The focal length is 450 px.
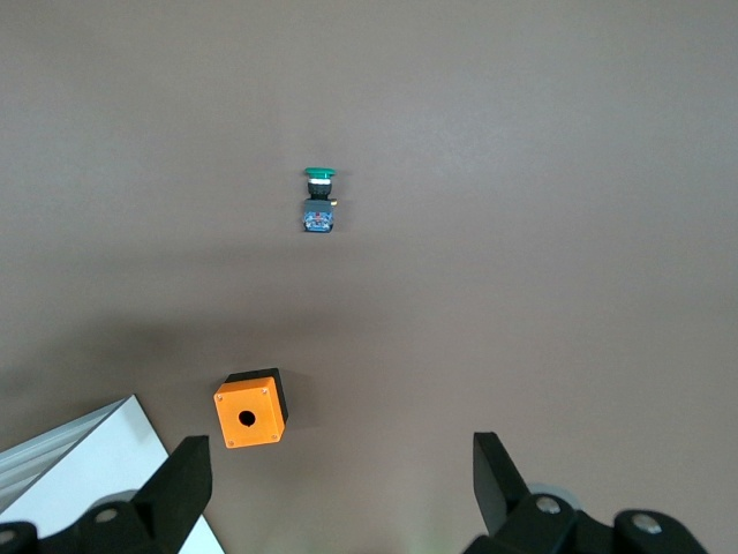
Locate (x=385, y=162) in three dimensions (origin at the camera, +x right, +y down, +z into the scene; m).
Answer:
(0.018, -0.147, 0.564)

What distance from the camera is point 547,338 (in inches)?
24.01

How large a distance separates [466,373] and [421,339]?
0.264 ft

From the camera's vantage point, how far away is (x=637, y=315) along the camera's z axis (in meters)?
0.602

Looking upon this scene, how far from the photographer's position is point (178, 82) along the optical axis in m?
0.547

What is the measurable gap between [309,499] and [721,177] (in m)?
0.716

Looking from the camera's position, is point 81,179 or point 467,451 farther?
point 467,451

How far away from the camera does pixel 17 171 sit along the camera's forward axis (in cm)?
57.1

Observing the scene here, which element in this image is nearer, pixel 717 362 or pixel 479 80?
pixel 479 80

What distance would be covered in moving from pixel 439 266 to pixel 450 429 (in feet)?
0.787

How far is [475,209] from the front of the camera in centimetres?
57.6

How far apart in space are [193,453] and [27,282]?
62.4cm

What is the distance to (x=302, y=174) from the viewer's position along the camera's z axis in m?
0.569

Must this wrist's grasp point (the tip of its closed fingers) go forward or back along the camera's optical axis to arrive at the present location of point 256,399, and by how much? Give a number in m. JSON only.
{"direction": "forward", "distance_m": 0.403}

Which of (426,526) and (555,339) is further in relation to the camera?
(426,526)

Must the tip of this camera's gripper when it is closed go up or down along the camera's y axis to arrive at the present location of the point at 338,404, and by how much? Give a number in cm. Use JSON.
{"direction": "down", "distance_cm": 11.8}

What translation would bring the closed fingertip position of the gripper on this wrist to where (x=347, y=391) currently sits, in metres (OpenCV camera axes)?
(-0.023, 0.099, 0.465)

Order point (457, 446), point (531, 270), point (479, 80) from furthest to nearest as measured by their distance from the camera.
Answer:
point (457, 446), point (531, 270), point (479, 80)

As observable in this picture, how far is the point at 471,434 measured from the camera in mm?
641

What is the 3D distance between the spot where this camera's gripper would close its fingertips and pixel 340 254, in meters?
0.436

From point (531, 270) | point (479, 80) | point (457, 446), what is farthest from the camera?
point (457, 446)

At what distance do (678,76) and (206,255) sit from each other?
633mm

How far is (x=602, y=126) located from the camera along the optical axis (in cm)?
55.2

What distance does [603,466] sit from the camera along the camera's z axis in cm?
65.0

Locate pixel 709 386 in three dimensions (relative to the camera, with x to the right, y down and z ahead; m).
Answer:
(0.476, 0.151, 0.622)

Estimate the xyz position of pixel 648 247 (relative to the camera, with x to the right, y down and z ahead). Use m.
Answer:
(0.365, -0.041, 0.583)

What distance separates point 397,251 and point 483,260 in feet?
0.377
